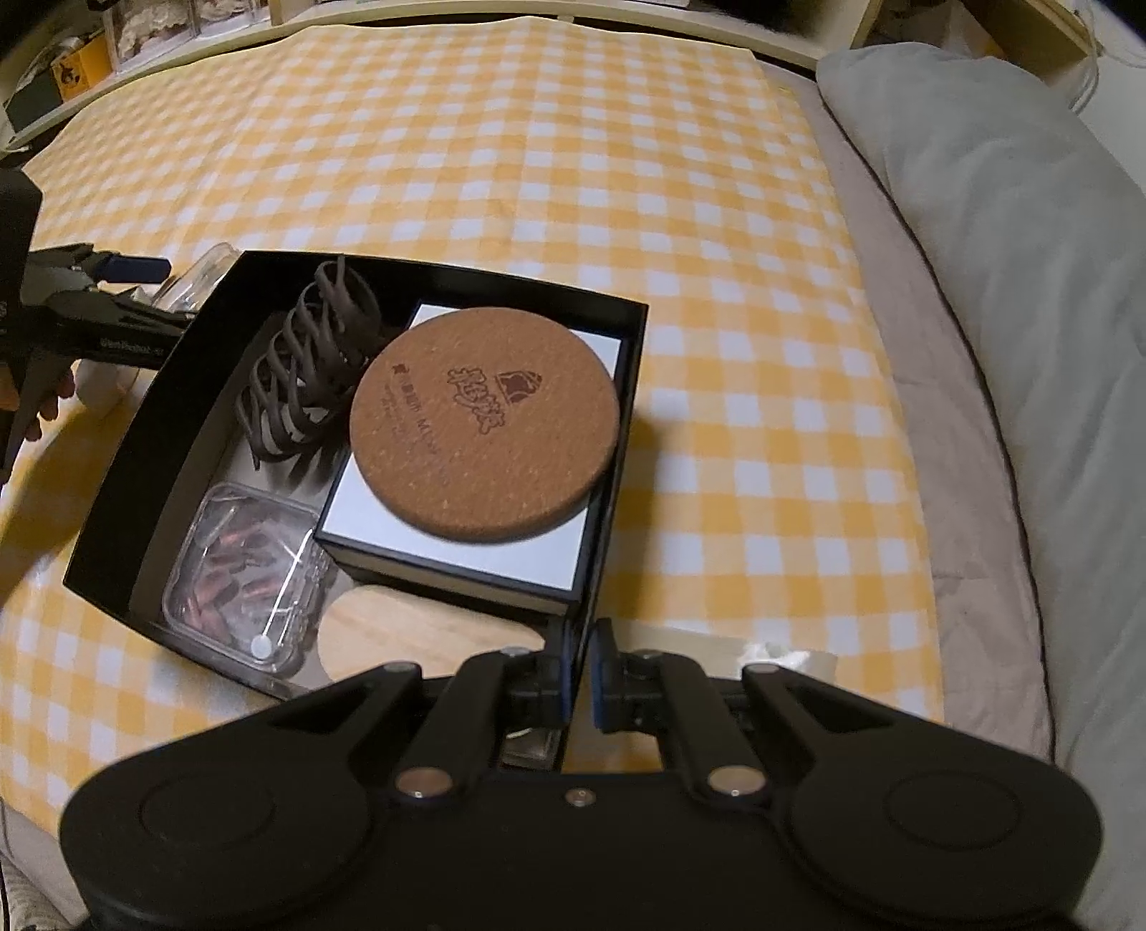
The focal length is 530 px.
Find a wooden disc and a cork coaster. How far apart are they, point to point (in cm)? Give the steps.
Wooden disc: pixel (376, 625), depth ≈ 17.7 cm
Cork coaster: pixel (483, 422), depth ≈ 17.8 cm
Difference across the image ≈ 8.2 cm
Depth difference = 17.8 - 17.7 = 0.1 cm
Distance = √(difference across the image² + depth difference²) = √(8.2² + 0.1²) = 8.2 cm
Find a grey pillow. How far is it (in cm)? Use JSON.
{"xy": [973, 160], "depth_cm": 27.8}
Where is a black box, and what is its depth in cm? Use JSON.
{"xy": [185, 441], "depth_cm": 19.1}
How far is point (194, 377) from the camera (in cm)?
18.7
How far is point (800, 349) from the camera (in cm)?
27.8
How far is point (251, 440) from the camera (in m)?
0.202
